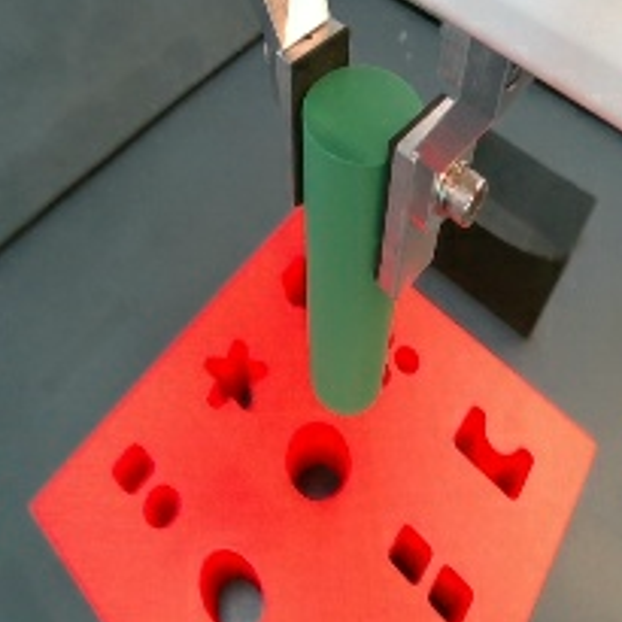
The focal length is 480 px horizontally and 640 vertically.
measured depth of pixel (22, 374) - 348 mm
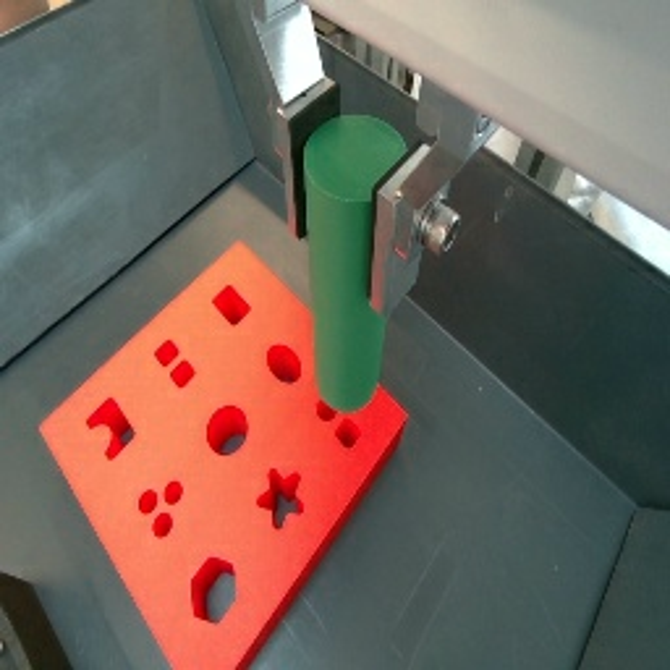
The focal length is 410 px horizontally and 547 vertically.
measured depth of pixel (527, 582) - 350 mm
